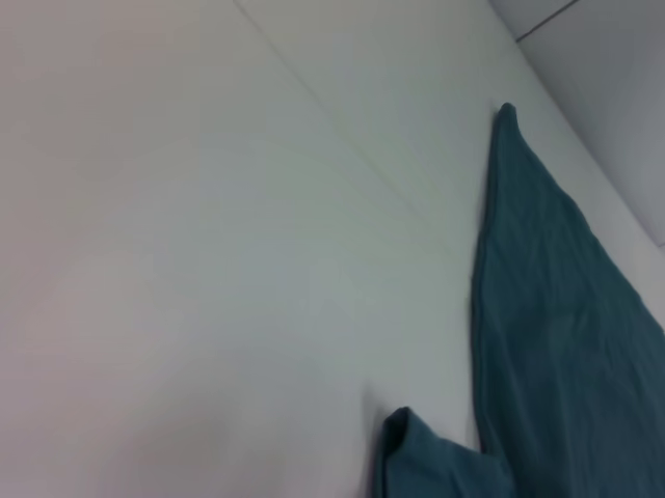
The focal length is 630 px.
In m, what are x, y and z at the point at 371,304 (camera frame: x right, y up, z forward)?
(0.021, -0.023, 0.287)

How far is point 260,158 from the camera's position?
0.895 feet

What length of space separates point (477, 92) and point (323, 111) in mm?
305

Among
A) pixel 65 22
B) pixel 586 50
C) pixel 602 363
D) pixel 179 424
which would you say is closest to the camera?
pixel 179 424

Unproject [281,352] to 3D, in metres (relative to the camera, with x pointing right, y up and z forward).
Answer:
(-0.016, -0.036, 0.227)

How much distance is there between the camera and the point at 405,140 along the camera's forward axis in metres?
0.410

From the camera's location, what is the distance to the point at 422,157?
0.417 meters

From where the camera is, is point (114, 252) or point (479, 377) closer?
point (114, 252)

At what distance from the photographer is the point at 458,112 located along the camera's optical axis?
0.524 meters

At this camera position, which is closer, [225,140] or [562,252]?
[225,140]

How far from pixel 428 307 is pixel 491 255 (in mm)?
114

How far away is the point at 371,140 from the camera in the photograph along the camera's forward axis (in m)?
0.369

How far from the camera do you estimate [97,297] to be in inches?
7.06

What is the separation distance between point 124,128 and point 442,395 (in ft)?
0.599

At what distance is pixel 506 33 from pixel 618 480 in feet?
2.024

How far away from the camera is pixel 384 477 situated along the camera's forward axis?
237 mm

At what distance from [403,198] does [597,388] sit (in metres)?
0.221

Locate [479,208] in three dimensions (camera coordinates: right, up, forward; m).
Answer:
(0.111, 0.033, 0.457)

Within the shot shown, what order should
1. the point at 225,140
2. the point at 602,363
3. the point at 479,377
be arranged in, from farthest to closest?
the point at 602,363 > the point at 479,377 > the point at 225,140

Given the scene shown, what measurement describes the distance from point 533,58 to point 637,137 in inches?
7.09

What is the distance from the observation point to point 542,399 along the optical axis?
0.376 metres

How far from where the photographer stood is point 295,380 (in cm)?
22.6

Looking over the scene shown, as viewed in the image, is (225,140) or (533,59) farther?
(533,59)
